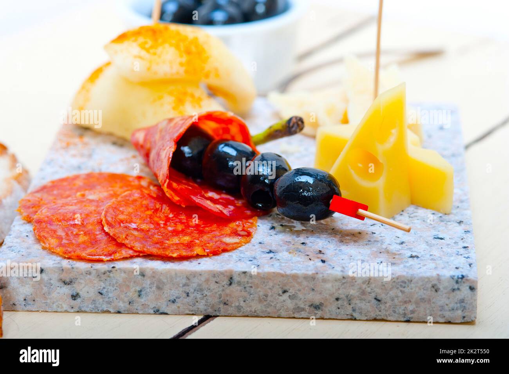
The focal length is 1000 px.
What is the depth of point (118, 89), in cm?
42.1
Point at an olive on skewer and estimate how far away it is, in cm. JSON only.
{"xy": [268, 176], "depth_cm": 35.4}
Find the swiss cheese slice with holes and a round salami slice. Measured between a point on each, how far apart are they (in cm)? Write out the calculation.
Swiss cheese slice with holes: at (378, 156), depth ≈ 35.1 cm
Round salami slice: at (172, 227), depth ≈ 35.3 cm
Gap in the image plane ≈ 7.6 cm
Depth gap = 35.3 - 35.1 = 0.2 cm
Distance = √(gap in the image plane² + depth gap²) = √(7.6² + 0.2²) = 7.6 cm
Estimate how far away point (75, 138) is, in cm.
42.7
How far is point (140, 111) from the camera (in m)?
0.42
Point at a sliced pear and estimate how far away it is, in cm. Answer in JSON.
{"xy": [136, 101], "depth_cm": 42.1}
